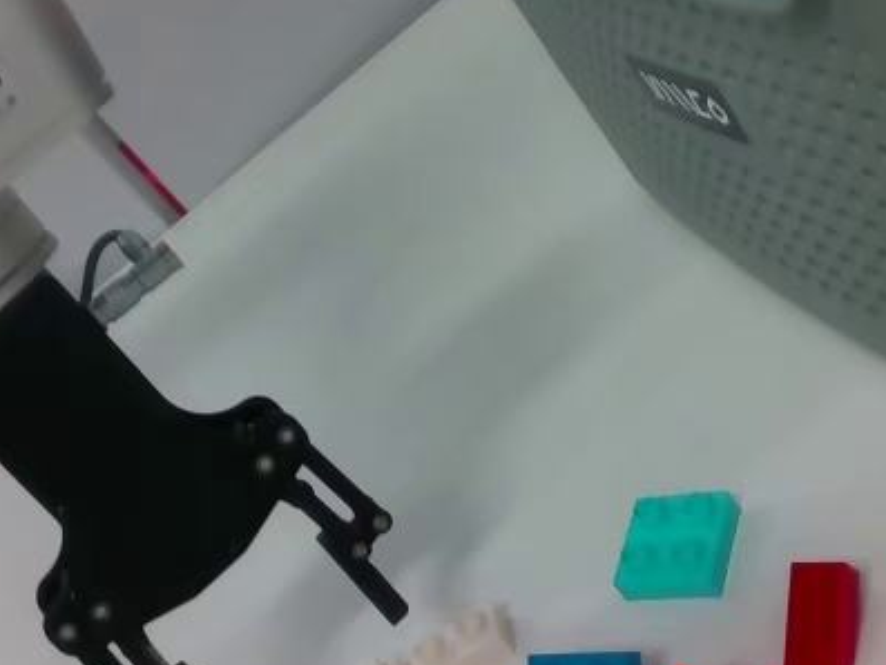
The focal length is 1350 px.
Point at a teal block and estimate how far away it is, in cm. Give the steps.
Position in the image: (677, 552)
Endpoints: (626, 545), (730, 545)
Apparent size = 730 - 626 = 104 px
True size ≈ 3.1 cm
Distance from the camera = focal length · true size / apparent size = 1350 · 3.1 / 104 = 40.2 cm
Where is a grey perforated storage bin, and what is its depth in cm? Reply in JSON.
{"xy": [884, 105], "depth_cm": 27.7}
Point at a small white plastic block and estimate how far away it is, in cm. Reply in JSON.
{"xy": [463, 652], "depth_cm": 41.5}
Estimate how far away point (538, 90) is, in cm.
65.6
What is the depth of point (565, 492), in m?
0.45
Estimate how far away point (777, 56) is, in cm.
29.9
